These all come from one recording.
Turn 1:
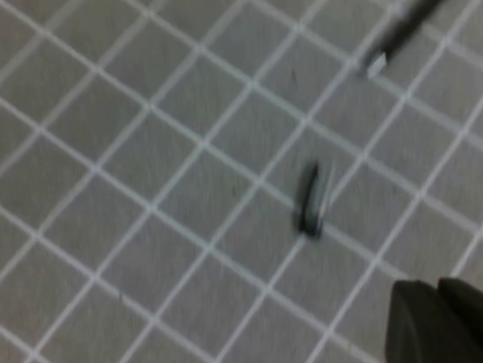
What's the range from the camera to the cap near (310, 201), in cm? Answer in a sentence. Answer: That's 28.9cm.
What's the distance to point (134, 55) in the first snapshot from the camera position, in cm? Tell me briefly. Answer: Close to 30.8cm.
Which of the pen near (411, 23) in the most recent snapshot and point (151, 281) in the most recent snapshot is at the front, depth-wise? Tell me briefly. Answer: Closer: point (151, 281) in the most recent snapshot
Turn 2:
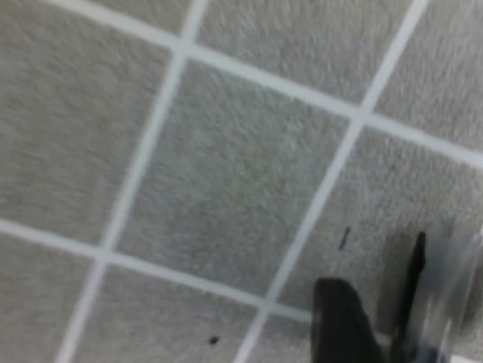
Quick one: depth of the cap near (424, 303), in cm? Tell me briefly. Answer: Maybe 11.3cm.
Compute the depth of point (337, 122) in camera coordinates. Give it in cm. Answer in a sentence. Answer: The depth is 9.7cm.
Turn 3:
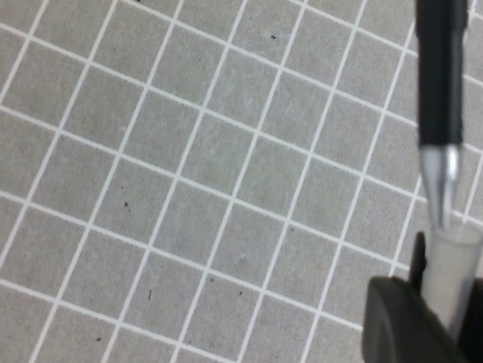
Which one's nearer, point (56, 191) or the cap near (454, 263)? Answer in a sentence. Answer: The cap near (454, 263) is nearer the lens.
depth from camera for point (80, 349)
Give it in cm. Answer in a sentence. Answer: It's about 30.3cm away.
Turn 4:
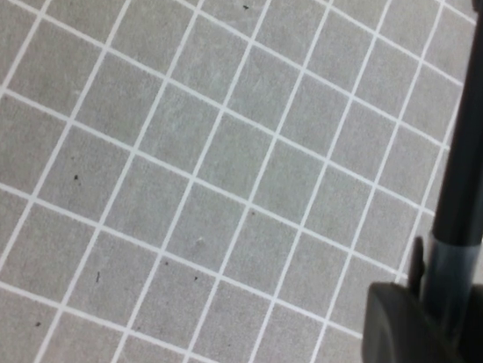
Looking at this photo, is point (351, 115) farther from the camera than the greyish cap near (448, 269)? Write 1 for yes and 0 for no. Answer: 1
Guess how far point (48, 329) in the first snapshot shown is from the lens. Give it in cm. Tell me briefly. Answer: 26.2cm, roughly.
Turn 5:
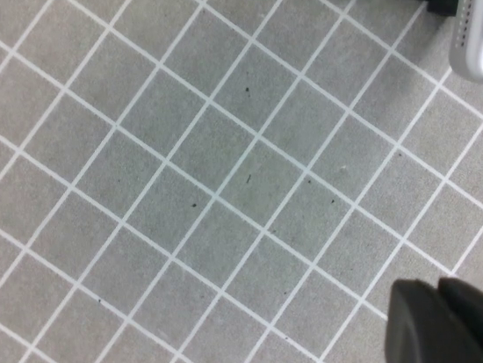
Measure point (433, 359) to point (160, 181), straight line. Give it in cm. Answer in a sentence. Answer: It's about 26.2cm.
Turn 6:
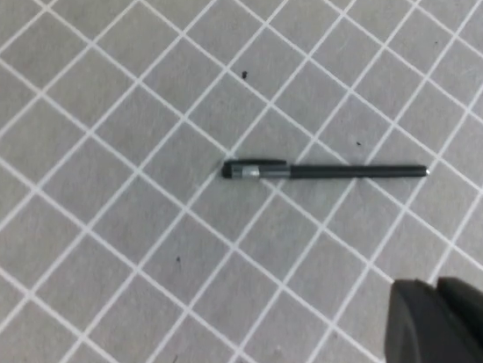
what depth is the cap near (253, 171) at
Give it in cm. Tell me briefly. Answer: Around 34.6cm.
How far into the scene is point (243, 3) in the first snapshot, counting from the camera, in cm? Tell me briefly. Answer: Roughly 32.4cm.
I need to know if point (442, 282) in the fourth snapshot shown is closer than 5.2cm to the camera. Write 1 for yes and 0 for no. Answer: 0
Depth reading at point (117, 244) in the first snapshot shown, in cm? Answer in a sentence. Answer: The depth is 27.5cm.
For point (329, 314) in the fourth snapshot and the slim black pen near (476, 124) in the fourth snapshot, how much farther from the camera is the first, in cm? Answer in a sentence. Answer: The gap is 24.7cm.
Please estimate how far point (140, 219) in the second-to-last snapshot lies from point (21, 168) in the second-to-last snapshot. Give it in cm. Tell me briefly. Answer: 7.8cm or so.
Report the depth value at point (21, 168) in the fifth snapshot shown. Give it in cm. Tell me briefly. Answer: Approximately 32.0cm.
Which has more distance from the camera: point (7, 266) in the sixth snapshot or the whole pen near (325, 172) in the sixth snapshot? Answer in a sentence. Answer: The whole pen near (325, 172) in the sixth snapshot is farther.
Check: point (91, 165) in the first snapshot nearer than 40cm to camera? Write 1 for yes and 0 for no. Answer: 1
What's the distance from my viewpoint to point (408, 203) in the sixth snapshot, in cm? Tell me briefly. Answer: About 36.7cm from the camera.
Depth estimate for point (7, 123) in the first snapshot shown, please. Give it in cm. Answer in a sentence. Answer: Its depth is about 29.0cm.
